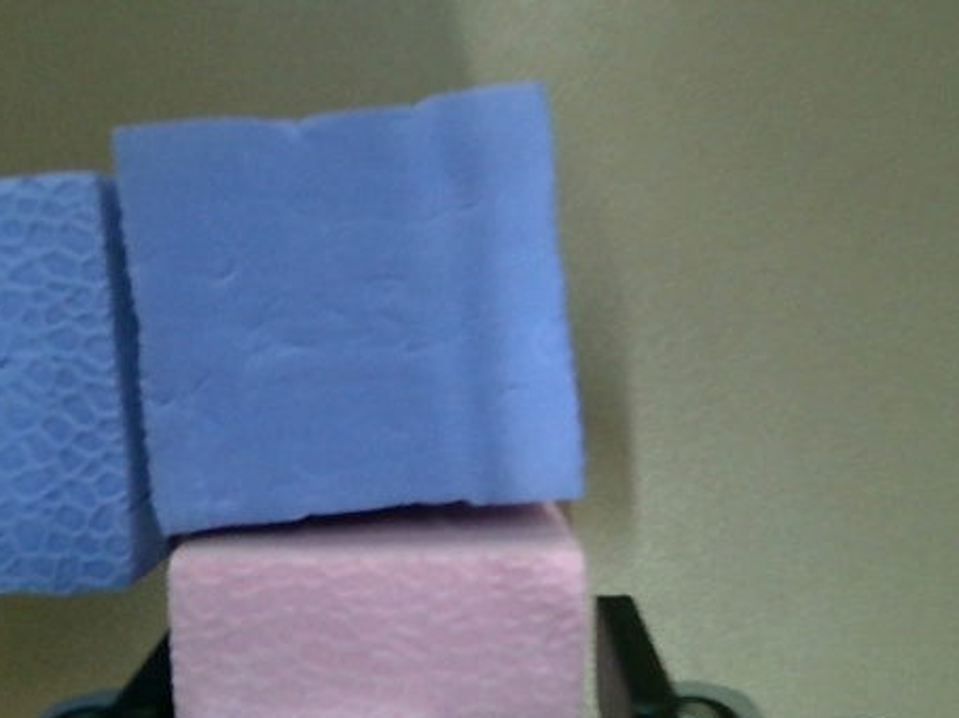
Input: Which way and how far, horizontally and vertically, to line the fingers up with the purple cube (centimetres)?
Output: left by 0.7, up by 6.7
